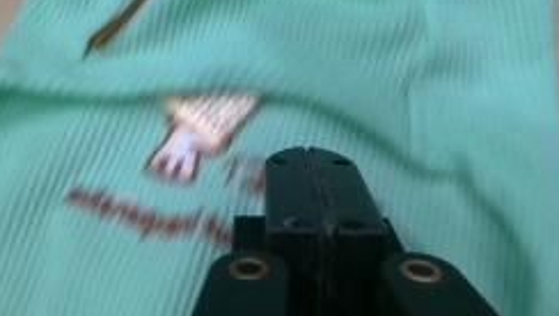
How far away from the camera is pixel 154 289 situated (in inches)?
4.16

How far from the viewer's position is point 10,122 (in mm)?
147

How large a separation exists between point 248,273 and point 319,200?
1.9cm

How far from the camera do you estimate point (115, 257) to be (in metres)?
0.129

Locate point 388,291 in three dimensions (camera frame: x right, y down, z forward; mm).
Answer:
(14, 18, 66)

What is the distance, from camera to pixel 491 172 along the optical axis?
0.451 feet

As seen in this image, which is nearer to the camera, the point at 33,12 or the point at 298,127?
the point at 298,127

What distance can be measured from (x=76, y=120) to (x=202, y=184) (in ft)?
0.163

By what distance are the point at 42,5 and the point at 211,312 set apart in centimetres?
14.8

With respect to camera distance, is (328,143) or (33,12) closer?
(328,143)

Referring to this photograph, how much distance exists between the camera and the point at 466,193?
5.24 inches

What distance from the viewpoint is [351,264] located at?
2.89 inches

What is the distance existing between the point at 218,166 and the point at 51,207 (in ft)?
0.163

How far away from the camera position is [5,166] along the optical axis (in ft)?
0.462

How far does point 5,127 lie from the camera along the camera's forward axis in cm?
14.6

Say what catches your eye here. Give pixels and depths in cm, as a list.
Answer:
- green fabric [253,14]: 16.1 cm

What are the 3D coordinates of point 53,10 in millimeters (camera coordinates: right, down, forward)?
(-77, -51, 166)

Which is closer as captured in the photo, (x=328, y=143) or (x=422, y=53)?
(x=328, y=143)
